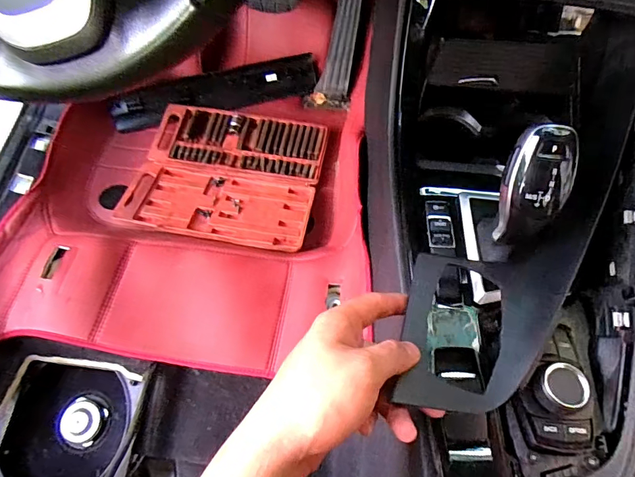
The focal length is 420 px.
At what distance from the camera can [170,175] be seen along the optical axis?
2.471 ft

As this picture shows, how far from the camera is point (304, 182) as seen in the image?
754 mm

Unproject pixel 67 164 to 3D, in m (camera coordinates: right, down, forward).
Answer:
(-0.434, -0.129, 0.734)

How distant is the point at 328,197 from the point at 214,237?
0.694ft

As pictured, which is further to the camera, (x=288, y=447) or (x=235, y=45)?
(x=235, y=45)

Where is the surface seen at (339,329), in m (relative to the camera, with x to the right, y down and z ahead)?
(0.015, 0.063, 0.293)

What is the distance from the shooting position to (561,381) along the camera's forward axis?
33.6cm

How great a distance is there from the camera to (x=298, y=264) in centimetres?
64.5

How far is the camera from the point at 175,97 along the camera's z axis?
0.828 meters

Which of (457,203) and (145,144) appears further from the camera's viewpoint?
(145,144)

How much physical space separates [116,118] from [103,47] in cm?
66.6

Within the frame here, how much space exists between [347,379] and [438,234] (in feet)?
0.727

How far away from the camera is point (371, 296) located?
334mm

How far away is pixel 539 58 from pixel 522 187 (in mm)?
266

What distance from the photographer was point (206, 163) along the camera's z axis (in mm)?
771

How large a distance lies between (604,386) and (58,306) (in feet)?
2.108

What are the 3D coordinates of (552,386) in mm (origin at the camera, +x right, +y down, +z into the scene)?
(188, 118, 335)

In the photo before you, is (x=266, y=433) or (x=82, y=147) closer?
(x=266, y=433)

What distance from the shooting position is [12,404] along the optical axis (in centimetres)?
59.0

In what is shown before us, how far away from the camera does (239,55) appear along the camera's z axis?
0.902 metres

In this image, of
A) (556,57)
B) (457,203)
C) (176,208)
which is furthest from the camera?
(176,208)

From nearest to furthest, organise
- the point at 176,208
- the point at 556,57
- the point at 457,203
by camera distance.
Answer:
the point at 457,203 < the point at 556,57 < the point at 176,208

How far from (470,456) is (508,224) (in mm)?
190
